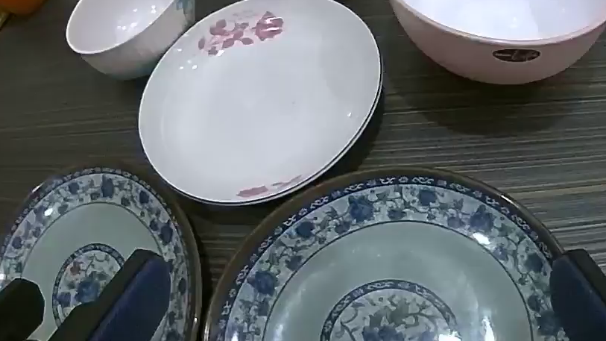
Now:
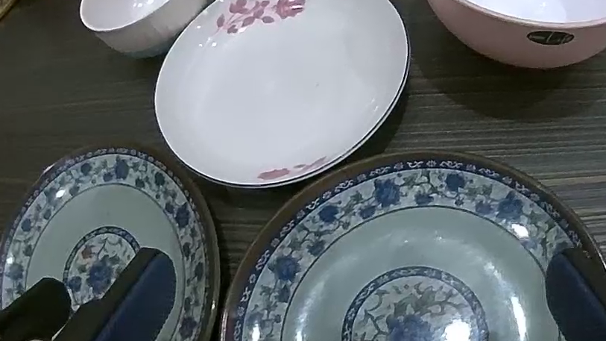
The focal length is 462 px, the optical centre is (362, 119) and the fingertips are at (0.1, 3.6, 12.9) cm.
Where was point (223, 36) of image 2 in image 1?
[204, 58]
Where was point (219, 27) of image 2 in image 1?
[200, 49]
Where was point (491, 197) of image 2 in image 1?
[462, 211]
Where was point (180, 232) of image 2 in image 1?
[164, 248]
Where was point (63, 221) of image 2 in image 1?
[52, 238]
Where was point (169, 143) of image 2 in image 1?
[152, 163]
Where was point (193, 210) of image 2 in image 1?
[176, 227]
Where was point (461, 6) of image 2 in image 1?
[429, 26]
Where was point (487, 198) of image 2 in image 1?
[458, 212]
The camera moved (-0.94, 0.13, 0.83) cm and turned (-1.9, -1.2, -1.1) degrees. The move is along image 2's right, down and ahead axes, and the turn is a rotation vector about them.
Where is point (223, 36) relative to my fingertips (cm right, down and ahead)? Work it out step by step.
Same point in image 1: (204, 58)
Lens distortion: small
With the camera's turn undone = (204, 58) rotated by (1.9, 1.2, 1.1) degrees = (215, 40)
Parallax in x = 215 - 223 = -8 px, too small to triangulate
Depth ≈ 32.4 cm
Right of the camera ≈ -10.2 cm
Down from the camera ≈ -6.1 cm
Offset = (right, down, depth) - fingertips = (-10.2, -6.1, 32.4) - (0.1, 3.6, 12.9) = (-10.3, -9.7, 19.5) cm
Between the fingers? no
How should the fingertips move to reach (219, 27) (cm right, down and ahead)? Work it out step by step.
Same point in image 1: (200, 49)
Lens distortion: small
With the camera's turn undone = (200, 49) rotated by (1.9, 1.2, 1.1) degrees = (211, 31)
Parallax in x = 211 - 219 = -8 px, too small to triangulate
Depth ≈ 32.3 cm
Right of the camera ≈ -10.5 cm
Down from the camera ≈ -6.8 cm
Offset = (right, down, depth) - fingertips = (-10.5, -6.8, 32.3) - (0.1, 3.6, 12.9) = (-10.6, -10.4, 19.4) cm
Between the fingers? no
